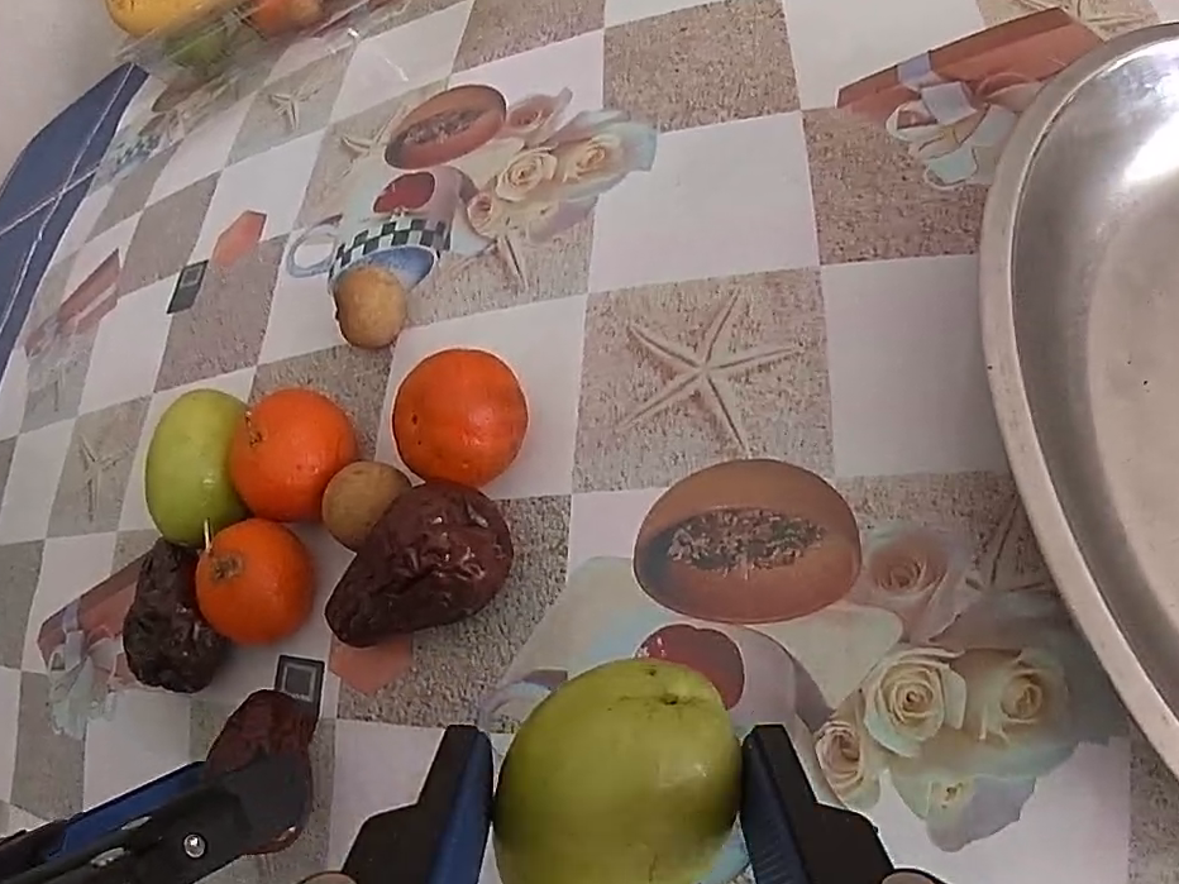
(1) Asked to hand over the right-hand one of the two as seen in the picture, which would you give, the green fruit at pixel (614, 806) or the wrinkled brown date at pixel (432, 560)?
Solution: The green fruit
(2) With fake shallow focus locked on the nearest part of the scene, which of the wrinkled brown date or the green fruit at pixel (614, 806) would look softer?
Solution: The wrinkled brown date
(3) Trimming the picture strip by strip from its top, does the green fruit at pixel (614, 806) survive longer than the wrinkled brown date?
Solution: Yes
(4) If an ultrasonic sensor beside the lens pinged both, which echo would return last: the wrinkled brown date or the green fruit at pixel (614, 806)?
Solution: The wrinkled brown date
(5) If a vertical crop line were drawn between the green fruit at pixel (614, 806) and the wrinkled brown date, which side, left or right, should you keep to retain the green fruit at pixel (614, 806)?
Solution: Right
